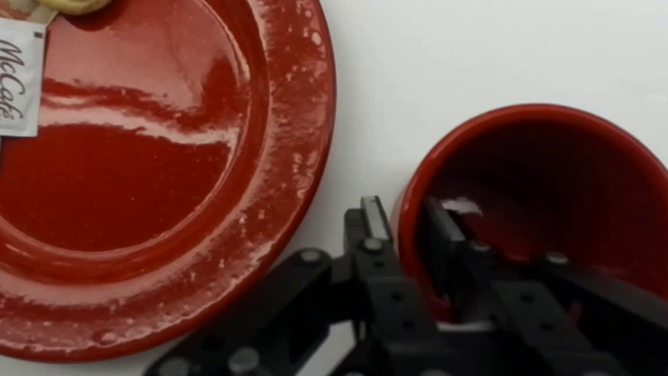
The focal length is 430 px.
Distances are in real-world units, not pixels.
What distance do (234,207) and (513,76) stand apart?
0.530 feet

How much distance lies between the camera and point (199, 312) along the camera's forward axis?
20.4 centimetres

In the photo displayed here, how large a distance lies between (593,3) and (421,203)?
0.160 m

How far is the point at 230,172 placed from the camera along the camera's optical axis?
228mm

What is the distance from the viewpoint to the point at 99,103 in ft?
0.762

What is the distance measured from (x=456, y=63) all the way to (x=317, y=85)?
7.9 centimetres

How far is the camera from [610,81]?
22.8cm

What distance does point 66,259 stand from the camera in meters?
0.225

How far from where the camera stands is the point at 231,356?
0.087 m

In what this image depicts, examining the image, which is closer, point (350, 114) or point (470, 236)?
point (470, 236)

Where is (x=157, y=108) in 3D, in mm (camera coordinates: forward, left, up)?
(232, 97, 43)

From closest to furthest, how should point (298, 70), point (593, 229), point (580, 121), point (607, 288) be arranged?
point (607, 288), point (580, 121), point (593, 229), point (298, 70)

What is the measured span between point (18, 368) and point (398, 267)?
0.227 metres

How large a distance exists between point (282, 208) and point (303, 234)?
26 mm

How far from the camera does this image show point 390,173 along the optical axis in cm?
22.9

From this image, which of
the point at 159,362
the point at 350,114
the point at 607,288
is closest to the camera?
the point at 159,362

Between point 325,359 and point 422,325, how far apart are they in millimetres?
148

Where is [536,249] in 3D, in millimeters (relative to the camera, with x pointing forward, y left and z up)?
(218, -101, -31)

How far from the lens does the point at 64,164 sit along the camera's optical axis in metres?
0.230

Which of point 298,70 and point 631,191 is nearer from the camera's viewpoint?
point 631,191

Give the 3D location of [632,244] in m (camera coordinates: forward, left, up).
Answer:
(0.167, -0.112, -0.021)

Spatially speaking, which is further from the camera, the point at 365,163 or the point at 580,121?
the point at 365,163

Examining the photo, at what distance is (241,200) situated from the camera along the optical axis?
21.7 cm
